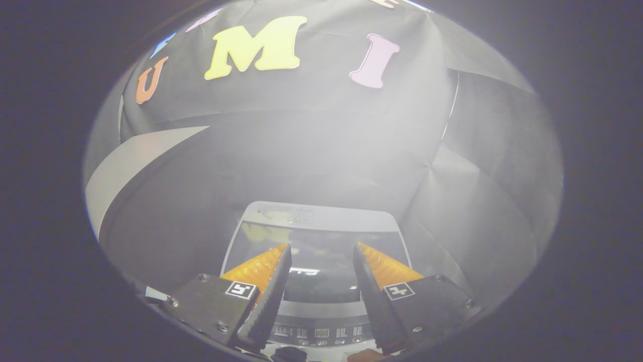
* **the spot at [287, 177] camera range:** 721mm
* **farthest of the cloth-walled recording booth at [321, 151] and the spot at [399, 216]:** the spot at [399, 216]
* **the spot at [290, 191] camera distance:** 775mm
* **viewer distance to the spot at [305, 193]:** 792mm
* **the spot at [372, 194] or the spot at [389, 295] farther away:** the spot at [372, 194]
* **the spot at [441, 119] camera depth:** 480mm
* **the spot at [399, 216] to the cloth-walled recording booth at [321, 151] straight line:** 534mm
